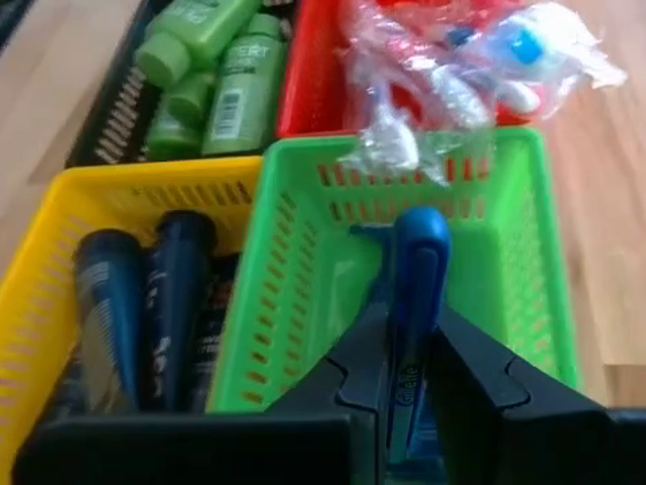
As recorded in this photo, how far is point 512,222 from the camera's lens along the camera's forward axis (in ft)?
0.596

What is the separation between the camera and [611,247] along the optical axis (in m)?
0.184

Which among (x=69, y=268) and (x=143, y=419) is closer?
(x=143, y=419)

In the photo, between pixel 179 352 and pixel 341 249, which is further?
pixel 341 249

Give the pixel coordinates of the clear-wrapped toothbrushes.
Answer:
(469, 73)

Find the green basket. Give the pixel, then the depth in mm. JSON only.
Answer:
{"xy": [522, 275], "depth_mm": 164}

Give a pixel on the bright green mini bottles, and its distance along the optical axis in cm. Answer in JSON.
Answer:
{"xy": [244, 94], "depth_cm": 22.2}

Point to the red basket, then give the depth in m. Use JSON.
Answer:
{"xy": [308, 81], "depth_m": 0.223}

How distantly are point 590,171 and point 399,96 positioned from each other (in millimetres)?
107

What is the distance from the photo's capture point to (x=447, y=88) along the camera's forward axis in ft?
0.541

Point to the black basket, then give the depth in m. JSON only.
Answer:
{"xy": [112, 113], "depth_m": 0.250}

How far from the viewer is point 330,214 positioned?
21.5 centimetres

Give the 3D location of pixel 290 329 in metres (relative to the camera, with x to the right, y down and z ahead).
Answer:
(-0.013, 0.037, 0.186)

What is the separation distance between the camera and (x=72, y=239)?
21.9 cm

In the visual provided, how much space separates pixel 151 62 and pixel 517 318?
0.205m

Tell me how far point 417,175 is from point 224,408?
0.118 m

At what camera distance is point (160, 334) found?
0.181 m

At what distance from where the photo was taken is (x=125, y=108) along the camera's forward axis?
0.845 feet

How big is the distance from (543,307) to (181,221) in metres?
0.162

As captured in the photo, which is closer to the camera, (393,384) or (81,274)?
(393,384)

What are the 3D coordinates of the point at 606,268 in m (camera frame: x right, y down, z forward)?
(0.126, 0.012, 0.181)

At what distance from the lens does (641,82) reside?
0.221 meters

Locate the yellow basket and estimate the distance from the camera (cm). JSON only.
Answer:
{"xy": [11, 324], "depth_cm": 19.5}
